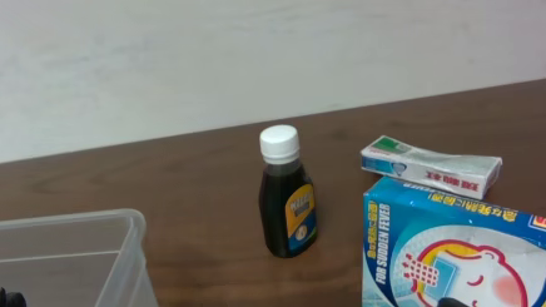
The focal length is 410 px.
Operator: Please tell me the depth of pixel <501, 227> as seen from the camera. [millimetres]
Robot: ~208 millimetres
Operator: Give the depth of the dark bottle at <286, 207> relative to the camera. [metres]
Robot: ~0.329 metres
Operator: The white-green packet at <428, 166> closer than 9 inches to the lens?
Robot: No
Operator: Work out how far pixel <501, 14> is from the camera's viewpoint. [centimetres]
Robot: ~57.1 centimetres
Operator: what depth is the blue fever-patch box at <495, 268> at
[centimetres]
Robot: ~21.6 centimetres
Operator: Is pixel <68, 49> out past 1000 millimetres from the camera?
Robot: No
